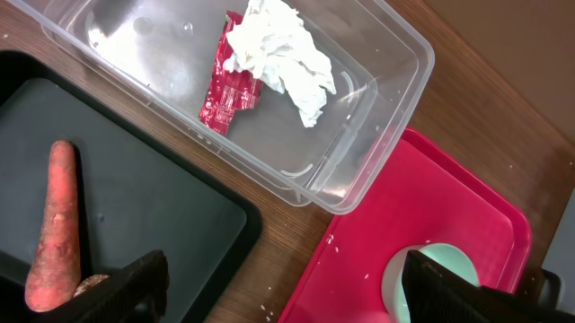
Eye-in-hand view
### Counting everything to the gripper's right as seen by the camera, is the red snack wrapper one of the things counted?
no

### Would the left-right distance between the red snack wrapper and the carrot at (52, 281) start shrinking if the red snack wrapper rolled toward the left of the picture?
yes

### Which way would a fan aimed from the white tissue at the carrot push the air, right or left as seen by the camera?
left

